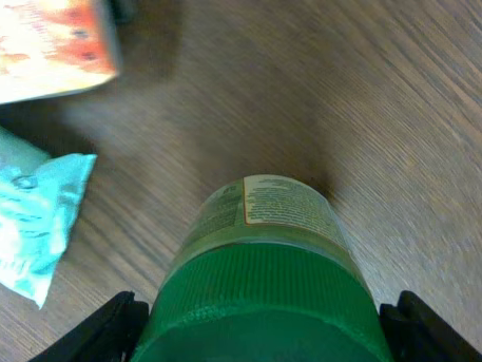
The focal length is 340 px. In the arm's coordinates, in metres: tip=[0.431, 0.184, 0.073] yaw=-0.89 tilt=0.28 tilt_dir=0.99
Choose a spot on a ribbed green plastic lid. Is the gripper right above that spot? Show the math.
Ribbed green plastic lid: pixel (265, 312)
Spot straight below the gripper: (246, 314)
Error right in the picture ≈ 0.006 m
Error up in the picture ≈ 0.015 m
Picture right, in the arm's axes = (cos(yaw), sin(yaw)) = (cos(-0.89), sin(-0.89)) = (0.629, -0.777)
Picture up, in the arm's axes = (-sin(yaw), cos(yaw)) = (0.777, 0.629)
Move = error right × picture right + error up × picture up = 0.006 × (0.629, -0.777) + 0.015 × (0.777, 0.629) = (0.015, 0.005) m
New position = tip + move = (0.431, 0.184) + (0.015, 0.005) = (0.446, 0.189) m
Length of the move = √(0.015² + 0.005²) = 0.016 m
Lined up (within 0.02 m)? 0.016 < 0.02, so yes
